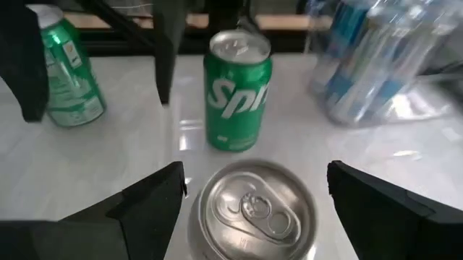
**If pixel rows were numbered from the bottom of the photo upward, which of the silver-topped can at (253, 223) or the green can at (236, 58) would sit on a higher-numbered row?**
The green can

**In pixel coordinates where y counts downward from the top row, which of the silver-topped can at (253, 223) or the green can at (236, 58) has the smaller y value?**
The green can

